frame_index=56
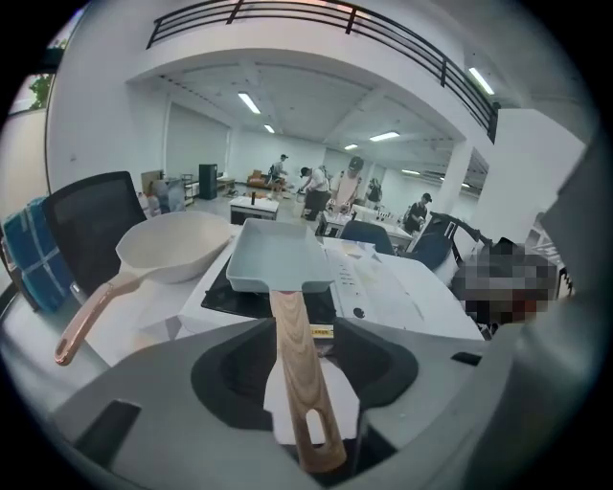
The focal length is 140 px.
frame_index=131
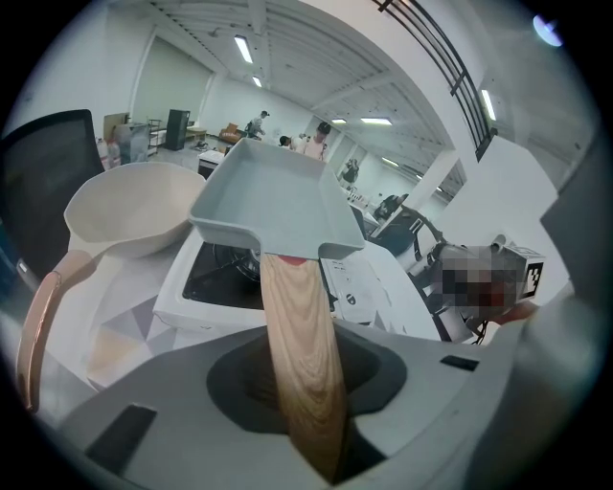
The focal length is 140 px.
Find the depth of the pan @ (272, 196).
173 millimeters

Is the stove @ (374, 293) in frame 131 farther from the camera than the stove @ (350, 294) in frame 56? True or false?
True

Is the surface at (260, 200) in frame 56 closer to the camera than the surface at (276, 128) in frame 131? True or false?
True

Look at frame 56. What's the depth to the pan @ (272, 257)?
286 millimeters

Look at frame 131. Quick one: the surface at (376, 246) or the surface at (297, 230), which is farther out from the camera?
The surface at (376, 246)

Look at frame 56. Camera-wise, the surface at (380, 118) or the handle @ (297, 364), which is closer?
The handle @ (297, 364)

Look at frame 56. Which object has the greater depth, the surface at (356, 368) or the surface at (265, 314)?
The surface at (265, 314)

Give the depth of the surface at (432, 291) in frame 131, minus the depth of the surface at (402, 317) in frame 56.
1132 millimeters

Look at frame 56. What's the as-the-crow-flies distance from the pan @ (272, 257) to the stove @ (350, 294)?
173 millimeters

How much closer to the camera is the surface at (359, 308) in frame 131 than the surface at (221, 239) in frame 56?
121 millimeters

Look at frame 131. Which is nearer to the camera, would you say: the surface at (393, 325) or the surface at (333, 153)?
The surface at (393, 325)

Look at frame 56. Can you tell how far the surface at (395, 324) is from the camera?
318 millimeters

